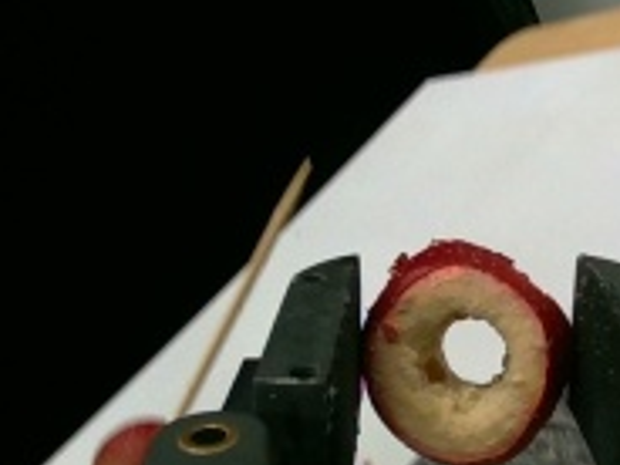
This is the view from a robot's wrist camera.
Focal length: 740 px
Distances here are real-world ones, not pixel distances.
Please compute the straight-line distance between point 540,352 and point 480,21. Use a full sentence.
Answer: distance from point 540,352 to point 480,21 is roughly 145.4 cm
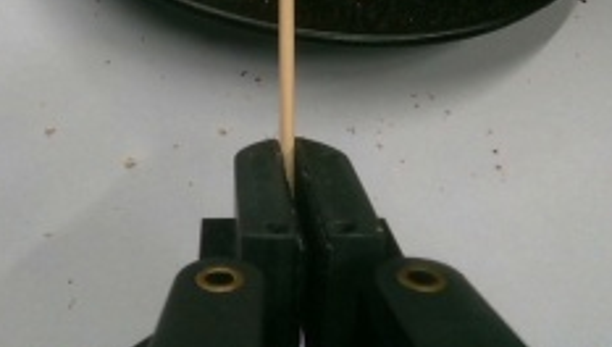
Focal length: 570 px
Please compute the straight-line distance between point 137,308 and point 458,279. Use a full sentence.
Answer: distance from point 137,308 to point 458,279 is roughly 8.2 cm
